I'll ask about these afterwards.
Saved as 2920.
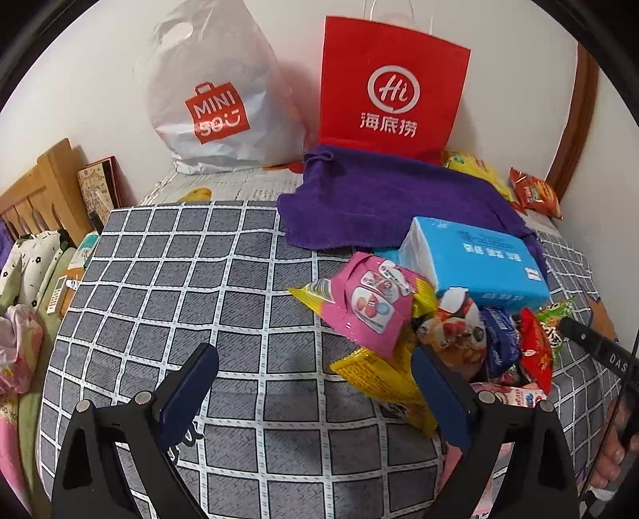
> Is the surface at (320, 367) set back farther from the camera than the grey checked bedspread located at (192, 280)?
No.
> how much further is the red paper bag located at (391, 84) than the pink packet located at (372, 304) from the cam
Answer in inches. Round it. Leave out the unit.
6
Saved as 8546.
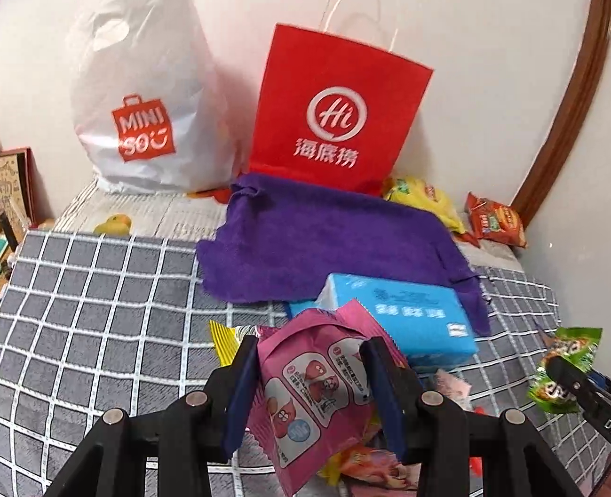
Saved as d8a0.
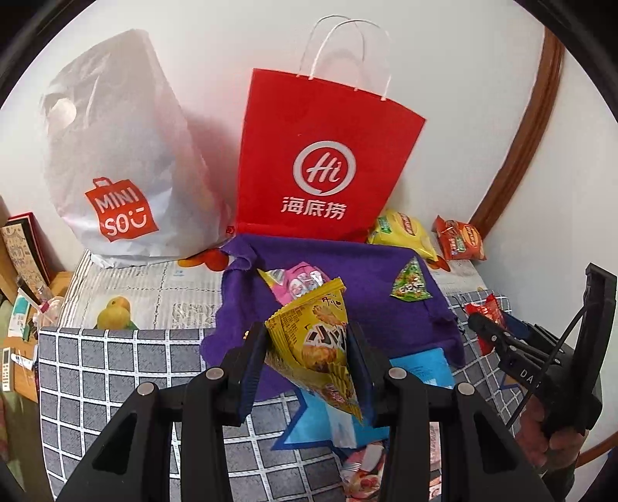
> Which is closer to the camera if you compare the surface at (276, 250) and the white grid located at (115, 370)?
white grid located at (115, 370)
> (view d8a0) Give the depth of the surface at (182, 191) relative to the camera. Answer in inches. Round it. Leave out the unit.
10
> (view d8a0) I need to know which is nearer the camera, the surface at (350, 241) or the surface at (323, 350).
surface at (323, 350)
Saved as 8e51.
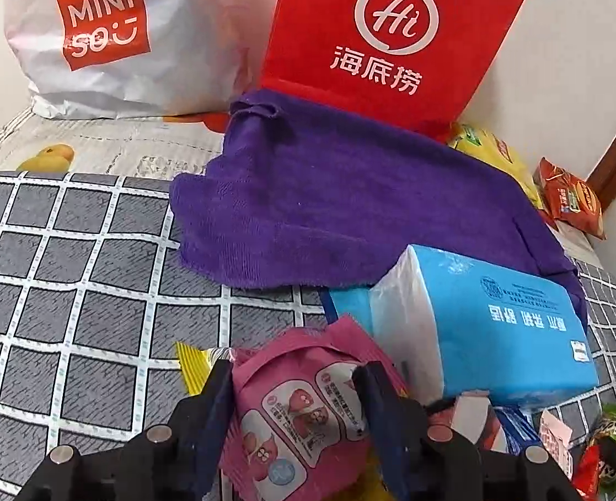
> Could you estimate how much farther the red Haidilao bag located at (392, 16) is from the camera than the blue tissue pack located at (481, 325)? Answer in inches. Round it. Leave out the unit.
5
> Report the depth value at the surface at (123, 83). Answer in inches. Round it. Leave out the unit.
10
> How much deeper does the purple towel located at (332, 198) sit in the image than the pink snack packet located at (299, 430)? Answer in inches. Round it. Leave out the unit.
7
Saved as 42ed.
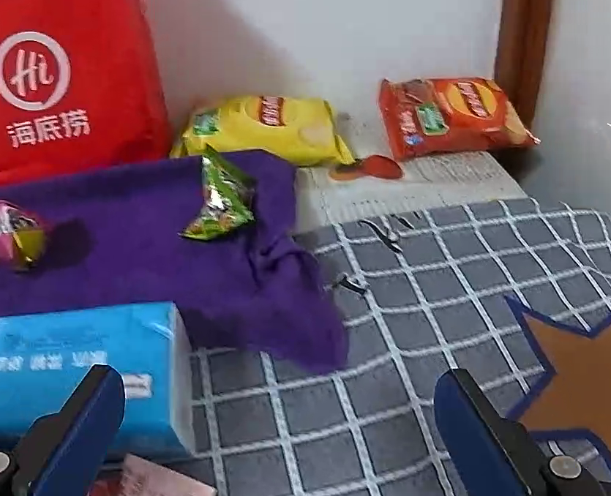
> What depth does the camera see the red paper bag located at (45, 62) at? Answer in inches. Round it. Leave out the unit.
14
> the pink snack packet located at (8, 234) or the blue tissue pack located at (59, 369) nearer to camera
blue tissue pack
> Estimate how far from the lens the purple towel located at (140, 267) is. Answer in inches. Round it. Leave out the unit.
14
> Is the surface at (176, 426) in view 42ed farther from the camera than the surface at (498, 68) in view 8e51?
No.
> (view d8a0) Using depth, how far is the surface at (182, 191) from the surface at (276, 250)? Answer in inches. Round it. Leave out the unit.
7
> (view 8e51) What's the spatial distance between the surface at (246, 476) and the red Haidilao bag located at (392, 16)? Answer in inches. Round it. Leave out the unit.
14
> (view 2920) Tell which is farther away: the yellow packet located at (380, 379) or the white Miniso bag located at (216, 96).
white Miniso bag
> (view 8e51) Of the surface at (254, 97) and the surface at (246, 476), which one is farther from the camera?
surface at (254, 97)
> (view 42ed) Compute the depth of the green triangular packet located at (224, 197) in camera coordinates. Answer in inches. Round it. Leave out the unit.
14
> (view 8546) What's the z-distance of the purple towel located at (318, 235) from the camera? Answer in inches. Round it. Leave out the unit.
16
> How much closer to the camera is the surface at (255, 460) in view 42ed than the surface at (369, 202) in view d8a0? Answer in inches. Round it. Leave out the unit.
4
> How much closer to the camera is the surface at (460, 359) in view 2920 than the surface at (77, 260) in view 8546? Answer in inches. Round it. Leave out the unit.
5
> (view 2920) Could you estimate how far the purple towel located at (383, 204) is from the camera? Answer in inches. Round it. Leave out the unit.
12
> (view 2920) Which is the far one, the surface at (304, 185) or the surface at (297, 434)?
surface at (304, 185)
